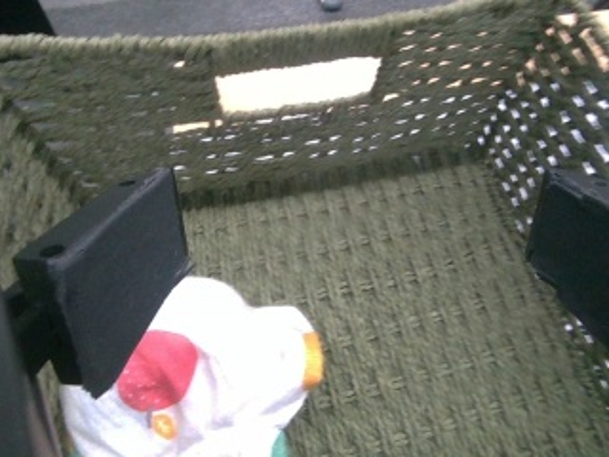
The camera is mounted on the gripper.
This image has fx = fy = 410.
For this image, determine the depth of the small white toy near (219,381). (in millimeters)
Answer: 156 millimeters
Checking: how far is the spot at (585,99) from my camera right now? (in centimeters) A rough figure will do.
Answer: 18 centimeters
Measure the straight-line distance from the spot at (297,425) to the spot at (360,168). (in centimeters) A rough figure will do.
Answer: 16 centimeters
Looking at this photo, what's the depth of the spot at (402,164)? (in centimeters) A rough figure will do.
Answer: 27 centimeters
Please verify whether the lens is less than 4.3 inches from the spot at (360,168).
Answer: no
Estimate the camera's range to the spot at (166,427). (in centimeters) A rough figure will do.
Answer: 16 centimeters
